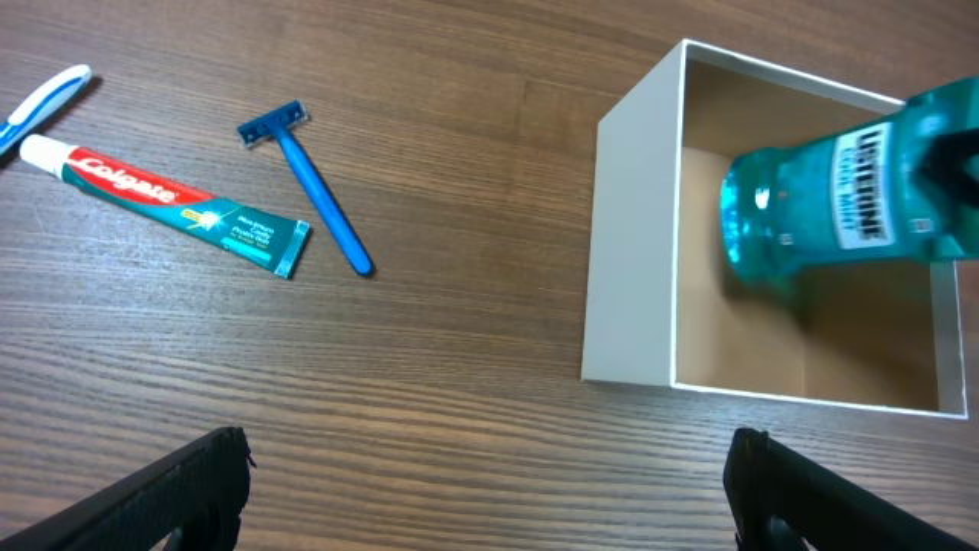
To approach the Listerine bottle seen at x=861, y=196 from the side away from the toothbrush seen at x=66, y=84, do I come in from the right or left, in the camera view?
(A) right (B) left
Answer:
A
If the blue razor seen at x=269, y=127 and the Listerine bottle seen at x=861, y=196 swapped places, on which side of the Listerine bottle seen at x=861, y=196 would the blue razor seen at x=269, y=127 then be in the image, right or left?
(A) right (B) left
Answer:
A
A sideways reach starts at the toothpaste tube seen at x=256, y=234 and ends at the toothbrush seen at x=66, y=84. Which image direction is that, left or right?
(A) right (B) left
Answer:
B
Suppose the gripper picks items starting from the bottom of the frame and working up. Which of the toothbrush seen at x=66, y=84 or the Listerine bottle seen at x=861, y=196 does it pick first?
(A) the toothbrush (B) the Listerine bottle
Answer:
B
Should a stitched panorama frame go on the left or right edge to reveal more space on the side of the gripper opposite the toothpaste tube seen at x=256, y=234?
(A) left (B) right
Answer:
B
